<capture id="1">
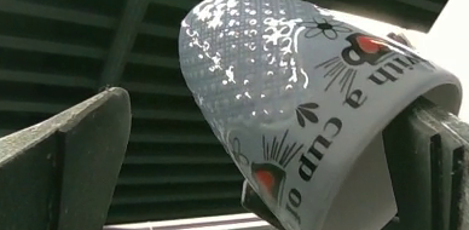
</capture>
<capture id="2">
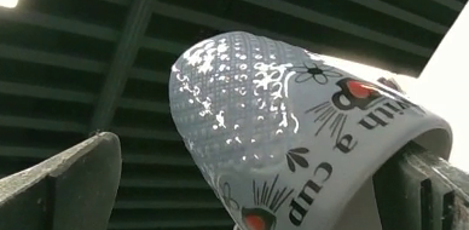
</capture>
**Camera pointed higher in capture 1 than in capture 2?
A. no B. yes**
A

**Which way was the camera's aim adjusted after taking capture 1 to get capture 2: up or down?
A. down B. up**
B

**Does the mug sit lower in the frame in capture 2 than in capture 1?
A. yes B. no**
A

